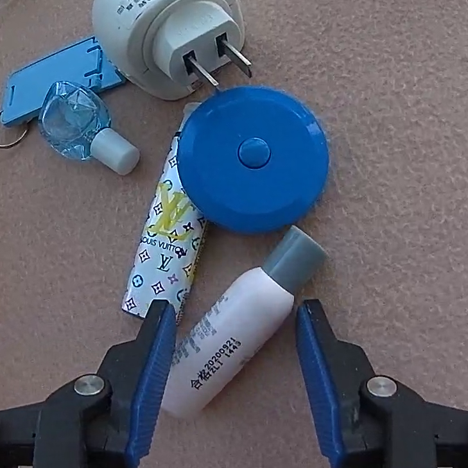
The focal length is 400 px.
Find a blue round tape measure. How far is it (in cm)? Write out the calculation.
Pixel: (251, 158)
Edge pixels: (178, 170), (327, 147)
Apparent size = √((327 - 178)² + (170 - 147)²) = 151 px
Real size ≈ 4.8 cm
Depth = focal length · real size / apparent size = 400 · 4.8 / 151 = 12.7 cm
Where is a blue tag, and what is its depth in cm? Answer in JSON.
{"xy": [84, 65], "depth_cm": 17.2}
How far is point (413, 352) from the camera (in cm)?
11.0
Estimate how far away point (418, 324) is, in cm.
11.2
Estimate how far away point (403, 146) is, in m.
0.13
